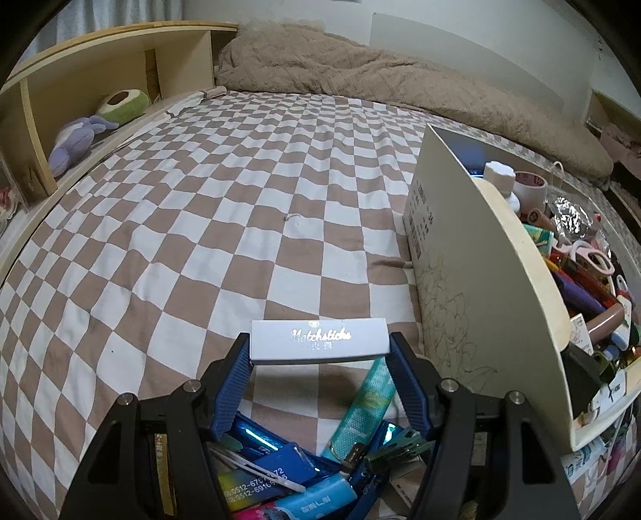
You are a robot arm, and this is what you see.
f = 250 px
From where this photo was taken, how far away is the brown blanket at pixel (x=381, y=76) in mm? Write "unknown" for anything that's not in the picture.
616
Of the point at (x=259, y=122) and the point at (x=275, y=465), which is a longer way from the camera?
point at (x=259, y=122)
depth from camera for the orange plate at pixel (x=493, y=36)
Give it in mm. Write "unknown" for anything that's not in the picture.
unknown
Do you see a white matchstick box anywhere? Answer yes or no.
Yes.
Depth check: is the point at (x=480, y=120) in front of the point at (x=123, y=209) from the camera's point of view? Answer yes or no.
No.
